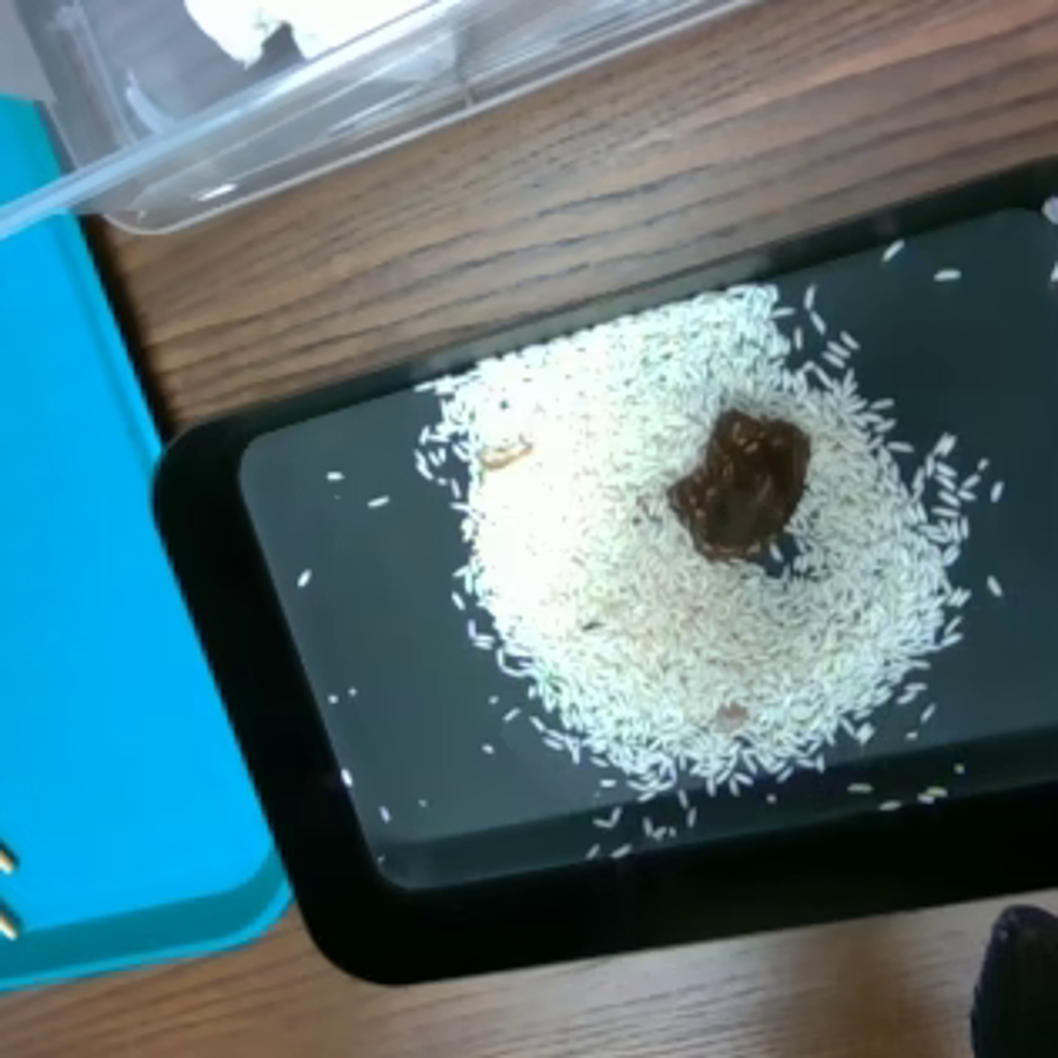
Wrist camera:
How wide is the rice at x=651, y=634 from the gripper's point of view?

about 129mm

